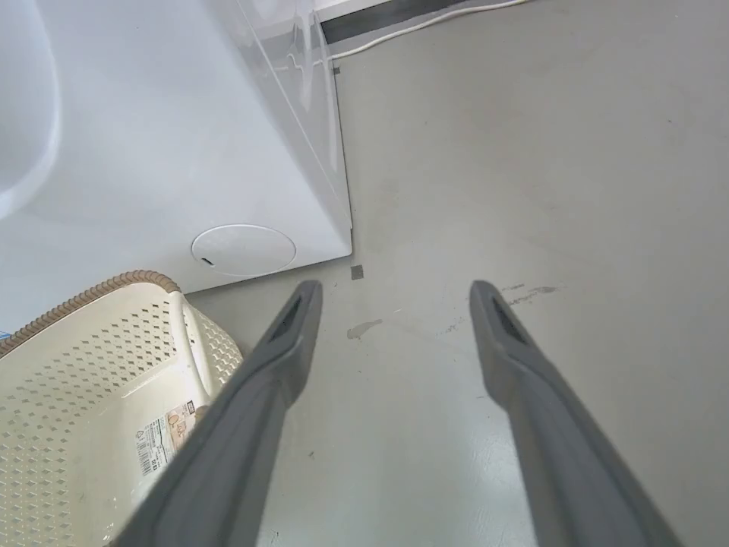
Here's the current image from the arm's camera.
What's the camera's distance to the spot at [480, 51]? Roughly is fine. 25 in
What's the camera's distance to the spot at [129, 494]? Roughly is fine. 17 in
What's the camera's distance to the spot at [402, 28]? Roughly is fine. 28 in
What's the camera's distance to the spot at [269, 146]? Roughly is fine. 12 in
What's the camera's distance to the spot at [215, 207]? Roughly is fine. 14 in
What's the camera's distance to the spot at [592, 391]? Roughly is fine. 14 in
